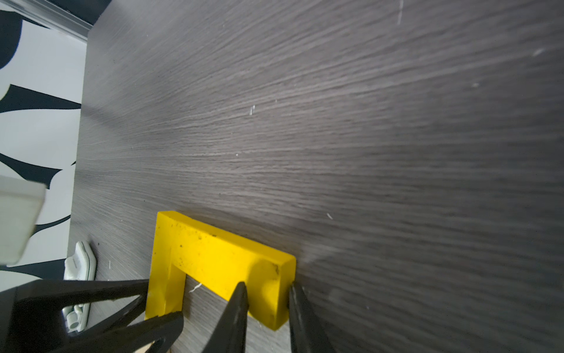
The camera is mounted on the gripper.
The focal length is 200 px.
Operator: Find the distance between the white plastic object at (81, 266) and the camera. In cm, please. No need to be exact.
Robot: 28 centimetres
